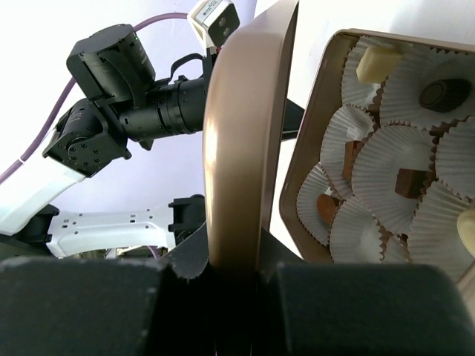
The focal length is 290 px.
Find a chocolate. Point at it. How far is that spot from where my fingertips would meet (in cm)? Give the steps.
Where the fingertips would meet: at (233, 212), depth ≈ 14.9 cm
Chocolate: at (444, 94), depth ≈ 17.6 cm
Forward = object depth − fingertip depth = 17.6 − 14.9 = 2.7 cm
Right of the fingertips ≈ 12.9 cm
Down from the fingertips ≈ -6.9 cm
Total distance = √(forward² + right² + down²) = √(2.7² + 12.9² + (-6.9)²) = 14.9 cm
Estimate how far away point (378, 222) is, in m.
0.210
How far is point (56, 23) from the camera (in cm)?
58.3
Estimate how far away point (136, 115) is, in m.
0.308
